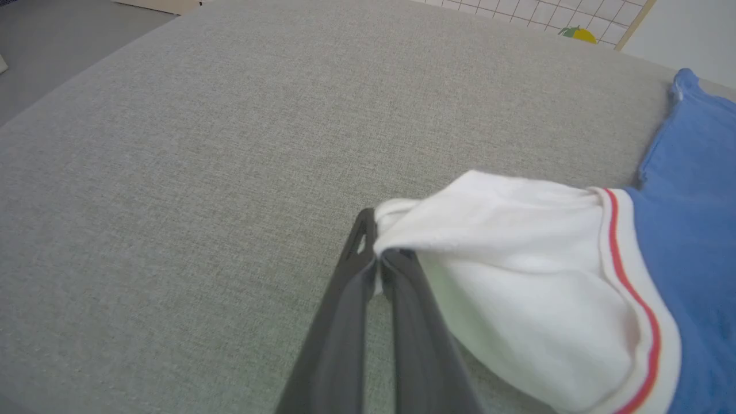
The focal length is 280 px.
The estimated depth of the spot at 342,44 from the camera is 25.7 cm.
The distance separating the spot at 267,143 and the spot at 467,71 is roughly 18.0 cm.
Seen from the camera, the spot at 403,119 lies at a depth of 19.9 cm.
Measured from the camera, the spot at 267,143 is 17.8 cm away.
